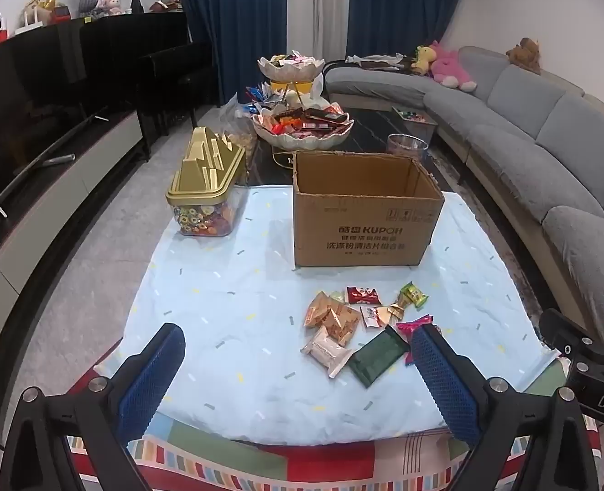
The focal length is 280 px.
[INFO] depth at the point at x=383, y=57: 2031 millimeters
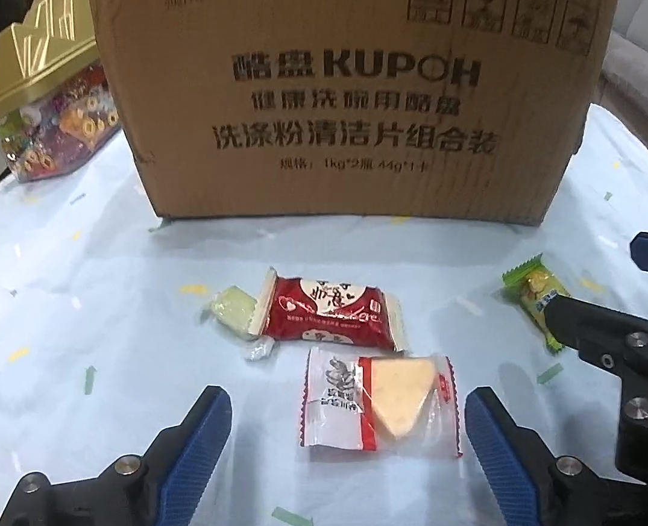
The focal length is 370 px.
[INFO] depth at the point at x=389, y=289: 170 millimeters
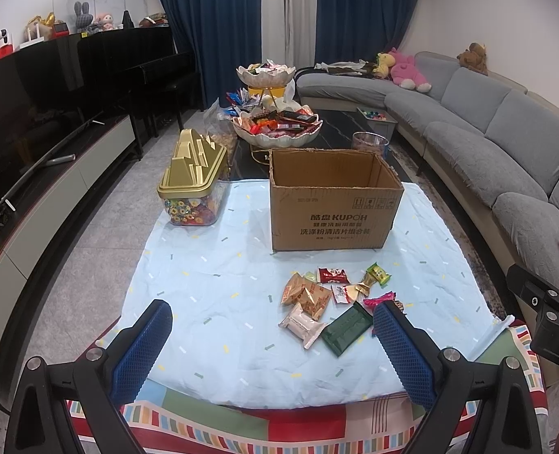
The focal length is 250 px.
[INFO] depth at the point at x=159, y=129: 2181 millimeters
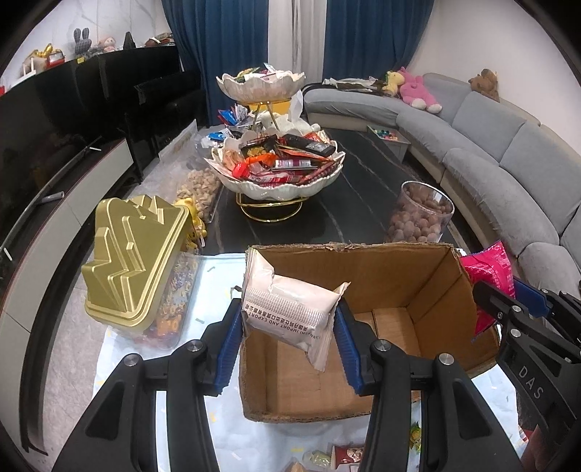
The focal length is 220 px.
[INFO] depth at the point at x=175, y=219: 300 millimeters
